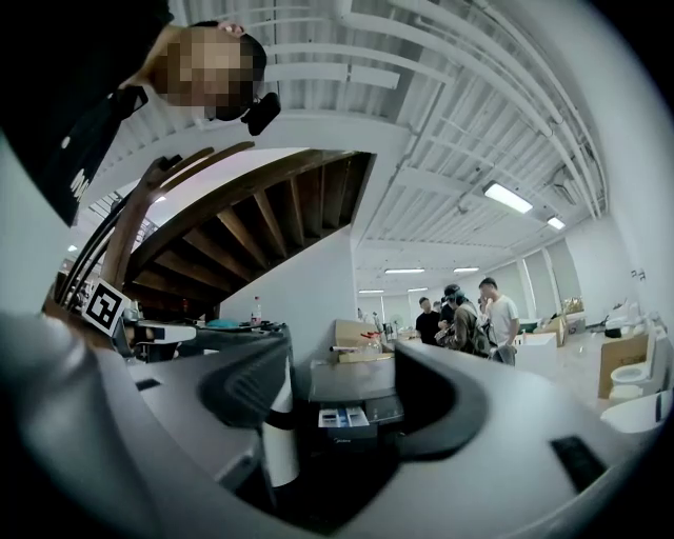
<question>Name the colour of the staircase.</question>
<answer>Dark brown</answer>
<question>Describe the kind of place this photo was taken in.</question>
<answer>It is a large indoor workspace with white walls, exposed ceiling pipes and a staircase.</answer>
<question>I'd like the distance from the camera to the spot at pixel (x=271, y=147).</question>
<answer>Close to 3.3ft.</answer>
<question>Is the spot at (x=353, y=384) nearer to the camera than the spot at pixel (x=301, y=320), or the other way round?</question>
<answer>The spot at (x=353, y=384) is nearer the lens.</answer>
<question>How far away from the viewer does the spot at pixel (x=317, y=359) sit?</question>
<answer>5.8ft, roughly.</answer>
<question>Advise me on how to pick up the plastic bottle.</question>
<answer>Grip it gently around the middle and keep it upright so that it doesn't get crushed or tip over.</answer>
